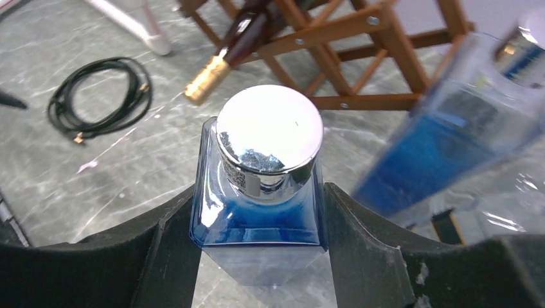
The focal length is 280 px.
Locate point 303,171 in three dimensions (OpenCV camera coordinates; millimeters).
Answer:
(9, 6, 92)

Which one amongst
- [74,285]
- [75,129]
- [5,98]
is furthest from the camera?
[75,129]

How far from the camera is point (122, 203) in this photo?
420mm

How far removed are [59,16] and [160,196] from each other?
48.0cm

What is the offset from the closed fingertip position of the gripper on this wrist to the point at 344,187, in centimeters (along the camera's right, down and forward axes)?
(10.6, 3.3, 27.1)

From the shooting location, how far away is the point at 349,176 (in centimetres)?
42.7

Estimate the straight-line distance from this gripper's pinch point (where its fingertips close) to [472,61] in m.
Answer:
0.139

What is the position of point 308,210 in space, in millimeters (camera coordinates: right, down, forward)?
(13, 24, 115)

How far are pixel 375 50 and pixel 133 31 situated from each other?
448 millimetres

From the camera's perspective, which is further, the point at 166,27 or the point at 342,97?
the point at 166,27

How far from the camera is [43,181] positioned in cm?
43.9

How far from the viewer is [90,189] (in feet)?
1.412

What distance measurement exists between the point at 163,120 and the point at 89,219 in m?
0.188

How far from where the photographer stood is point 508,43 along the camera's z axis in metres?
0.140

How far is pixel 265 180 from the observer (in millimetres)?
89

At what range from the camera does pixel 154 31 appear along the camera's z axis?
1.564 ft

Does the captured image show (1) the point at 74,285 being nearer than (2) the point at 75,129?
Yes

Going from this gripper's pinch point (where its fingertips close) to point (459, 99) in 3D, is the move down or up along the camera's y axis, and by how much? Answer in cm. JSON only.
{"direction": "up", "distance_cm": 5.0}

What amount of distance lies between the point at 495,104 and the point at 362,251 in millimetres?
135

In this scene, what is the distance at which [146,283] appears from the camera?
3.02 inches

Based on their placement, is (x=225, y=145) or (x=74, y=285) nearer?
(x=74, y=285)

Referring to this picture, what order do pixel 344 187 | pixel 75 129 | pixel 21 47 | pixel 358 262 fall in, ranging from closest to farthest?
1. pixel 358 262
2. pixel 344 187
3. pixel 75 129
4. pixel 21 47

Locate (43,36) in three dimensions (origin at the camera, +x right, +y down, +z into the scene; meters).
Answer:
(-0.477, -0.236, 0.562)

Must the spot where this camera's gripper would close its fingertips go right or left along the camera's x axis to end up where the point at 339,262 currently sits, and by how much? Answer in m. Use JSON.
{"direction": "right", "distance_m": 0.030}

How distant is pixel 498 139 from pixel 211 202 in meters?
0.169

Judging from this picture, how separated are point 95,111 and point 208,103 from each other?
201mm

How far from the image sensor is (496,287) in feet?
0.118
